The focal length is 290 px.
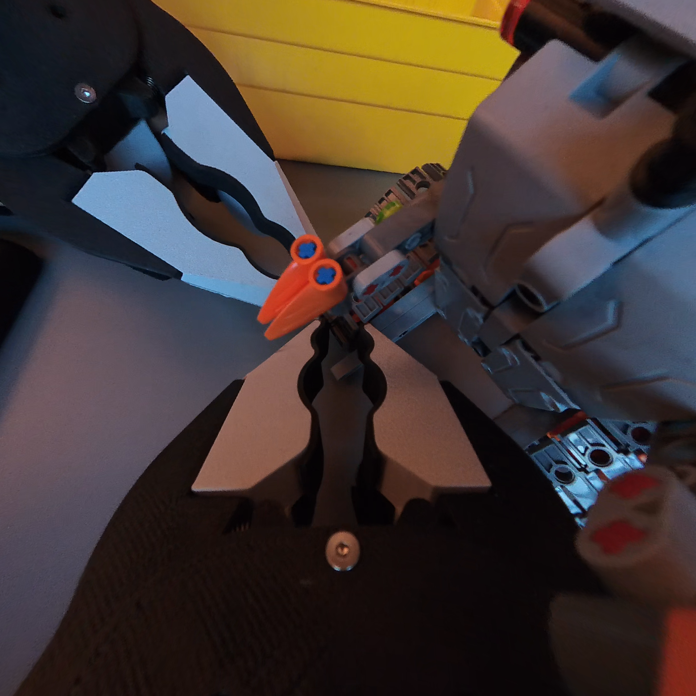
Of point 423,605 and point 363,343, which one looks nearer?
point 423,605

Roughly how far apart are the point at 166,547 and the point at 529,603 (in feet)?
0.203

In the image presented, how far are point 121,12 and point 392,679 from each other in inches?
7.57

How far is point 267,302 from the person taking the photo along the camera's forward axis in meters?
0.098

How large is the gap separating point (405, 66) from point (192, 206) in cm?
17.3

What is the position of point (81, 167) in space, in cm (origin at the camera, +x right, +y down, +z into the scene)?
(-10.1, -6.8, 11.1)

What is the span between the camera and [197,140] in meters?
0.118

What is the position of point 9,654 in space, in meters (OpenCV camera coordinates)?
(-0.121, 0.110, 0.105)

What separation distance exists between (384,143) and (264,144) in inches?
5.95

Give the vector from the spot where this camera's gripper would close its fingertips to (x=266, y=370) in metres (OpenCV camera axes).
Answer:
(-0.026, 0.021, -0.053)

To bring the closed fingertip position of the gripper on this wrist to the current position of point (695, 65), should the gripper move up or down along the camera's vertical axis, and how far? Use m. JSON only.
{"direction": "up", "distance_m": 0.027}

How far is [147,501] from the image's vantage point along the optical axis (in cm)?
6.2

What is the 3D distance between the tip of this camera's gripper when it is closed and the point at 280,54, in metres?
0.179

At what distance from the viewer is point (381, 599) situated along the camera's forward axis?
0.146ft

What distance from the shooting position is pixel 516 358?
0.084 meters

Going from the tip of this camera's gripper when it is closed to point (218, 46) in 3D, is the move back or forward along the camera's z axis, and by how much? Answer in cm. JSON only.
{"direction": "forward", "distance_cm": 2.7}

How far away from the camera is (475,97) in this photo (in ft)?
0.685

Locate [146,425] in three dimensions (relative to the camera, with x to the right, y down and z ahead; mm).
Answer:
(-100, 39, 145)

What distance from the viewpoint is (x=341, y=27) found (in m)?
0.173

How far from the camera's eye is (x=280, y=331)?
4.05 inches

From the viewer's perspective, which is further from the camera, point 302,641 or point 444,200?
point 444,200

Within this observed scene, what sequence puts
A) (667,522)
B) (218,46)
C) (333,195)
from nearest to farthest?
1. (667,522)
2. (218,46)
3. (333,195)

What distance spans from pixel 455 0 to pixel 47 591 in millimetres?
539

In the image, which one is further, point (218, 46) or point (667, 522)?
point (218, 46)

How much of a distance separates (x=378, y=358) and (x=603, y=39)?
3.34 inches

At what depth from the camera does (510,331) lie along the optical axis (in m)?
0.074

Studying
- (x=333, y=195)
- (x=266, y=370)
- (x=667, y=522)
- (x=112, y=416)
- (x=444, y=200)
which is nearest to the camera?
(x=667, y=522)
